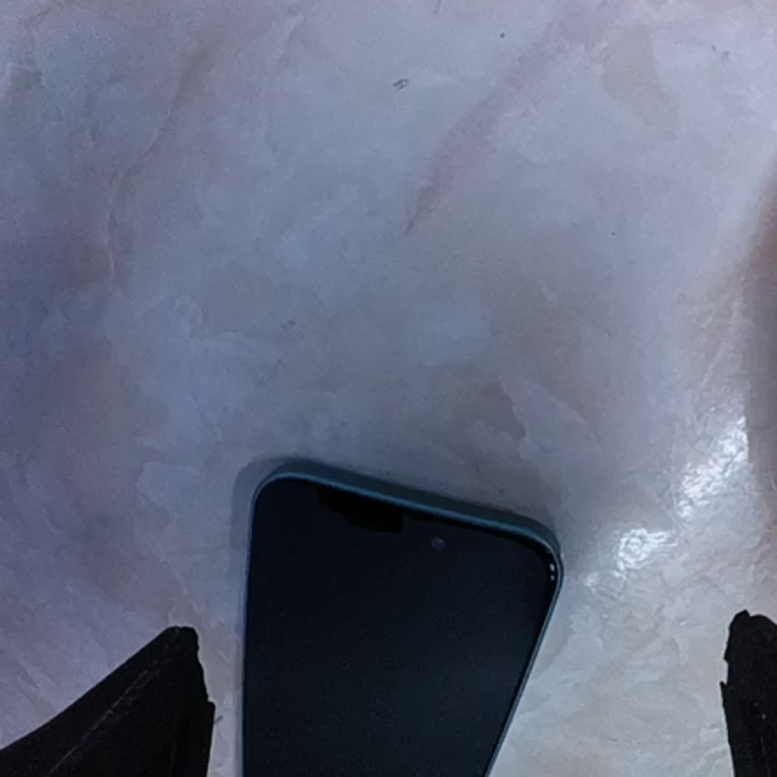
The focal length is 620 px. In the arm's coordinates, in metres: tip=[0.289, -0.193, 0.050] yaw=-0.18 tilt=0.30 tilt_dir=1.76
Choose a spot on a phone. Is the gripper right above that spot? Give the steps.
Phone: at (398, 602)
Spot straight below the gripper: (480, 564)
Error right in the picture ~ -0.019 m
Error up in the picture ~ -0.011 m
Picture right, in the arm's axes = (cos(yaw), sin(yaw)) = (cos(-0.18), sin(-0.18)) = (0.984, -0.179)
Picture up, in the arm's axes = (-sin(yaw), cos(yaw)) = (0.179, 0.984)
Move = error right * picture right + error up * picture up = -0.019 * (0.984, -0.179) + (-0.011) * (0.179, 0.984) = (-0.021, -0.007) m
Goal = tip + move = (0.289, -0.193) + (-0.021, -0.007) = (0.268, -0.200) m
Distance to move = sqrt((-0.021)**2 + (-0.007)**2) = 0.022 m
Lined up (within 0.02 m)? 0.022 >= 0.02, so no
